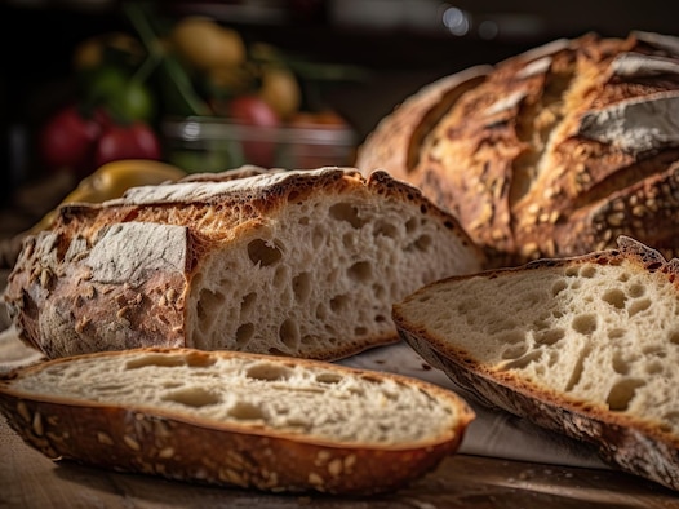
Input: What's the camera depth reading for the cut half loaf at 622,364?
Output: 495 millimetres
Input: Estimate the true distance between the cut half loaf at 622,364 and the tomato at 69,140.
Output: 652 millimetres
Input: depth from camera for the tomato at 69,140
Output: 1061 millimetres
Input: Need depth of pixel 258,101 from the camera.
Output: 1091 millimetres
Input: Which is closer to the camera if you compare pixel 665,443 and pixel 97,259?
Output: Pixel 665,443
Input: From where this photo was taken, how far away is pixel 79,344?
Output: 571 millimetres
